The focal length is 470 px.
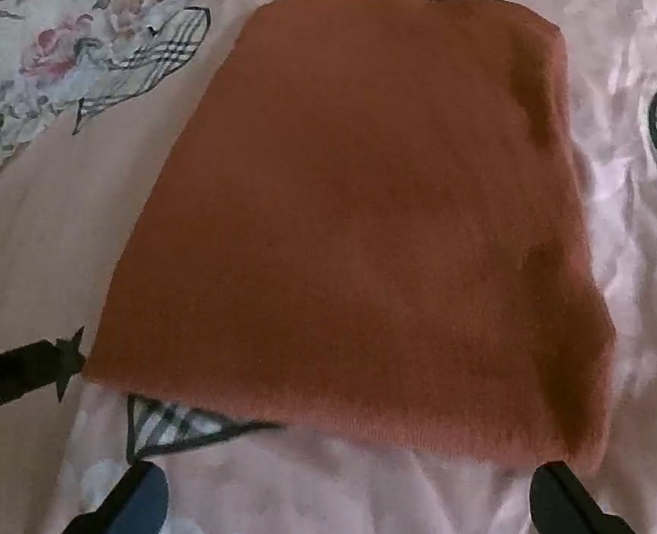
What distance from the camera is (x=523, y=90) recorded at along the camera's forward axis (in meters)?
0.219

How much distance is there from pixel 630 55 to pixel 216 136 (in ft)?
0.940

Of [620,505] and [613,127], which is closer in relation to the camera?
[620,505]

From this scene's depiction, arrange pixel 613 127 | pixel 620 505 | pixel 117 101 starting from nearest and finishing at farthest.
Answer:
pixel 620 505 < pixel 613 127 < pixel 117 101

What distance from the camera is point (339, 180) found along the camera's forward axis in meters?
0.216

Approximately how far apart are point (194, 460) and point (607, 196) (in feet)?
0.816

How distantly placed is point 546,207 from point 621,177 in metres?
0.095

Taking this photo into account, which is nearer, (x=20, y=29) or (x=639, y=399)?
(x=639, y=399)

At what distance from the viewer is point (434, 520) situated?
0.157m

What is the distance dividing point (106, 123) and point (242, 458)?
365 millimetres

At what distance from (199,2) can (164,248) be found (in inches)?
15.22

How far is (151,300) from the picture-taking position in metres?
0.222

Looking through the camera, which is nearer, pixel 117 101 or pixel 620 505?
pixel 620 505

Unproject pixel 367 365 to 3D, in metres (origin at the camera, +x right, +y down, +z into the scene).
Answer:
(0.014, 0.036, 0.171)

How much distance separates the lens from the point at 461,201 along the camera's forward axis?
0.191 m

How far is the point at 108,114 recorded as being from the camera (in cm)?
42.4

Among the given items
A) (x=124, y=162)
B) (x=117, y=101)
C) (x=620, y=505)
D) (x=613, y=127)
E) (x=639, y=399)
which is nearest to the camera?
(x=620, y=505)

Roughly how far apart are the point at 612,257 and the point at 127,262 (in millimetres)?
252

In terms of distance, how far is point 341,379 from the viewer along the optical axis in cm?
17.0

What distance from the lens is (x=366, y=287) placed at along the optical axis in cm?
18.6

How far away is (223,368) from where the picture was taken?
0.619 feet

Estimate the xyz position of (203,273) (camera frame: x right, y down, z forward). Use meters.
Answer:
(-0.058, 0.002, 0.216)

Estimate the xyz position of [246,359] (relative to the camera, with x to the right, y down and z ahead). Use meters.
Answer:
(-0.033, 0.037, 0.187)
